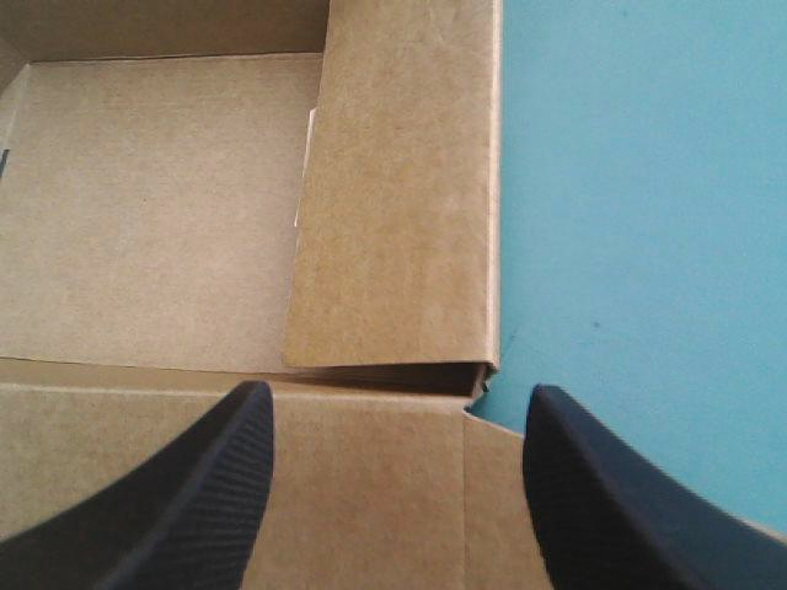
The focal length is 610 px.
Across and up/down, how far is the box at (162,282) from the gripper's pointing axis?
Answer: left by 120 millimeters, down by 45 millimeters
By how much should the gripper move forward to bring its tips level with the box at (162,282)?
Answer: approx. 187 millimeters
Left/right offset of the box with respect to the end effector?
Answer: left by 120 millimeters
